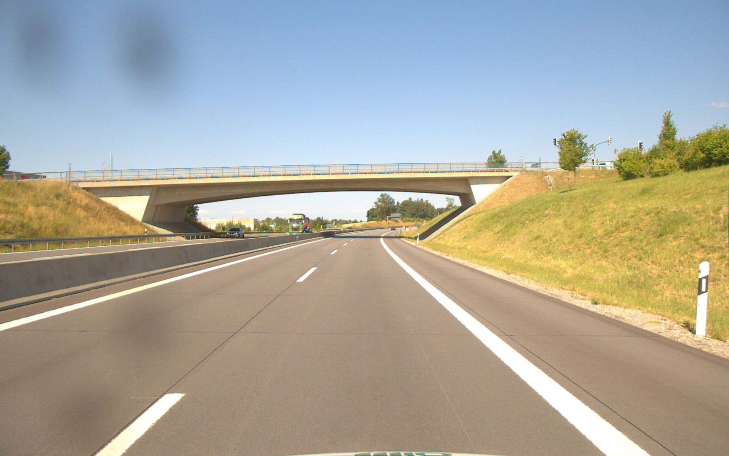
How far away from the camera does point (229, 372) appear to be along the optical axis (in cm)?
642

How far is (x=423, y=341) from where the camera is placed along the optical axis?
8290 millimetres

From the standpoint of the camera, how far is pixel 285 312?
10.9 metres

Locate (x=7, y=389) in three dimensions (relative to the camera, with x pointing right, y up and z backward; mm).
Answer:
(-3389, -1464, -5718)

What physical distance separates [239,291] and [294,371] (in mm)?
8246

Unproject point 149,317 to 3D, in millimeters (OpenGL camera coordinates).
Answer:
(-3646, -1463, -10136)

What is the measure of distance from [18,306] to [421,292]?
8402mm

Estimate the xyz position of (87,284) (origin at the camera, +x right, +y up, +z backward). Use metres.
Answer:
(-6.58, -1.33, -14.23)

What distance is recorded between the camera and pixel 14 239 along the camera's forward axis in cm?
4322

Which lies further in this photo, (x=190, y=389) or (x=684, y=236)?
(x=684, y=236)

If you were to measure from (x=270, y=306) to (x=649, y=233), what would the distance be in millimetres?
17277

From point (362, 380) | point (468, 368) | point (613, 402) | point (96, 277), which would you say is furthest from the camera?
point (96, 277)

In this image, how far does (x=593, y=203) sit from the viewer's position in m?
36.2

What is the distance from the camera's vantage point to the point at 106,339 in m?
8.13

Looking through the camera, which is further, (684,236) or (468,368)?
(684,236)

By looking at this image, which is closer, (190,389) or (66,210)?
(190,389)

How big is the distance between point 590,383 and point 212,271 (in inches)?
639

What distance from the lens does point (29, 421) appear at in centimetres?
476

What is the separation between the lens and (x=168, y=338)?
823 centimetres

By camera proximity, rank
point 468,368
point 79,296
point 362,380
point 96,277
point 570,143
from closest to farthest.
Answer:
1. point 362,380
2. point 468,368
3. point 79,296
4. point 96,277
5. point 570,143

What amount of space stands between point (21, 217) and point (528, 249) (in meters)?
37.1

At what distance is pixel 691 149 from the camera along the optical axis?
115ft

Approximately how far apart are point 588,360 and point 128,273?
44.0 feet
